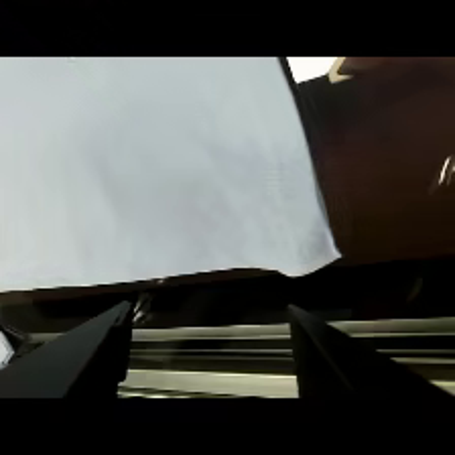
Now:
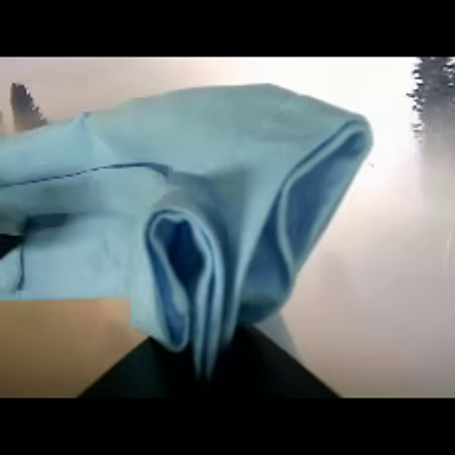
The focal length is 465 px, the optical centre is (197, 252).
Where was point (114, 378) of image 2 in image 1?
on the gripper
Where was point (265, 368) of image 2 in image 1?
on the gripper
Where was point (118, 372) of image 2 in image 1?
on the gripper
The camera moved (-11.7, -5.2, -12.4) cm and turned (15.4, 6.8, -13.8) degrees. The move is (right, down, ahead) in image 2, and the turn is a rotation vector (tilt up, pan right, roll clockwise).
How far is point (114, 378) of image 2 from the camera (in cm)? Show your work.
Same point in image 1: it moves with the camera, so can't triangulate
Depth by eye ≈ 10.6 cm
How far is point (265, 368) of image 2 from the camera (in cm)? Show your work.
Same point in image 1: it moves with the camera, so can't triangulate
Depth by eye ≈ 11.3 cm
